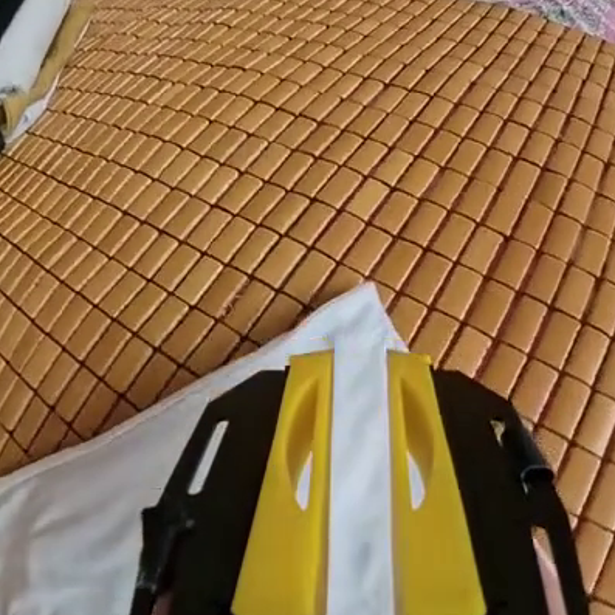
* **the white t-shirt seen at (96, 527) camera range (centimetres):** 24.7
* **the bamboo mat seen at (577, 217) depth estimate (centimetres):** 31.2
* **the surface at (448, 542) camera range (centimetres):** 6.2
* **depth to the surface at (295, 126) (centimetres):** 41.0
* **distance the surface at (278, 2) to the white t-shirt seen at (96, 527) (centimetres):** 65.7
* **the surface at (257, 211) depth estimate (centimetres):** 36.7
